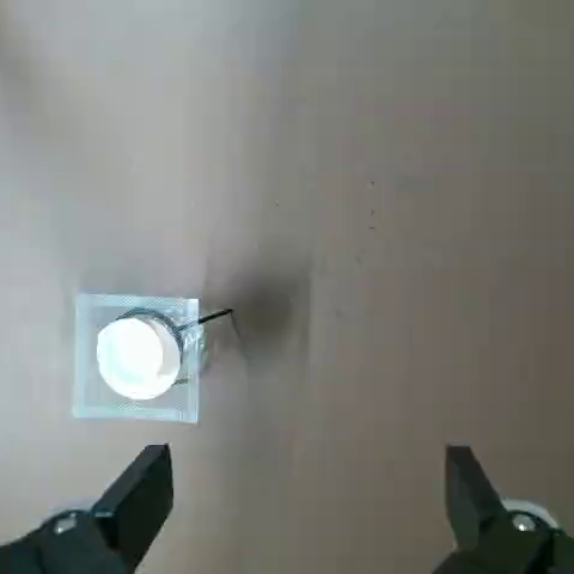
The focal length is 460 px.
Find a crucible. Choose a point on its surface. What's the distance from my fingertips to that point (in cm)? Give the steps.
Where the fingertips would meet: pixel (312, 451), depth ≈ 15.6 cm
Crucible: pixel (136, 354), depth ≈ 45.2 cm
Forward = object depth - fingertip depth = 45.2 - 15.6 = 29.6 cm
Right of the fingertips ≈ -18.8 cm
Down from the fingertips ≈ 1.0 cm
Straight-line distance = sqrt(forward^2 + right^2 + down^2) = sqrt(29.6^2 + (-18.8)^2 + 1.0^2) = 35.1 cm
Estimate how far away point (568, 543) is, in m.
0.10
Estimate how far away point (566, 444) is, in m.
0.59
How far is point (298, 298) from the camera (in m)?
0.59
